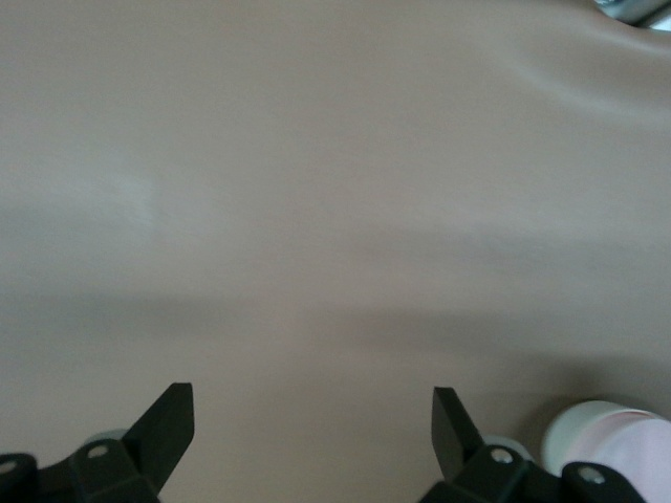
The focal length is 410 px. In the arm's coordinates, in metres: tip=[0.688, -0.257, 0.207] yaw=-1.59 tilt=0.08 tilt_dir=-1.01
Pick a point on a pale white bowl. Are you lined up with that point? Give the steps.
Pale white bowl: at (579, 424)
Spot straight below the gripper: (312, 315)
Offset right in the image ≈ 0.238 m
Offset up in the image ≈ -0.103 m
Image right, in the arm's axes = (cos(yaw), sin(yaw)) = (cos(-1.59), sin(-1.59)) = (-0.019, -1.000)
Image up, in the arm's axes = (-sin(yaw), cos(yaw)) = (1.000, -0.019)
Move = offset right × image right + offset up × image up = 0.238 × (-0.019, -1.000) + (-0.103) × (1.000, -0.019) = (-0.108, -0.236) m
Goal = tip + move = (0.688, -0.257) + (-0.108, -0.236) = (0.580, -0.493) m
Distance to move = √((-0.108)² + (-0.236)²) = 0.260 m
Lined up (within 0.02 m)? 0.260 ≥ 0.02, so no
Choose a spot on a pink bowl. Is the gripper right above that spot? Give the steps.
Pink bowl: at (642, 461)
Spot straight below the gripper: (312, 315)
Offset right in the image ≈ 0.276 m
Offset up in the image ≈ -0.125 m
Image right, in the arm's axes = (cos(yaw), sin(yaw)) = (cos(-1.59), sin(-1.59)) = (-0.019, -1.000)
Image up, in the arm's axes = (-sin(yaw), cos(yaw)) = (1.000, -0.019)
Move = offset right × image right + offset up × image up = 0.276 × (-0.019, -1.000) + (-0.125) × (1.000, -0.019) = (-0.130, -0.274) m
Goal = tip + move = (0.688, -0.257) + (-0.130, -0.274) = (0.558, -0.531) m
Distance to move = √((-0.130)² + (-0.274)²) = 0.303 m
Lined up (within 0.02 m)? 0.303 ≥ 0.02, so no
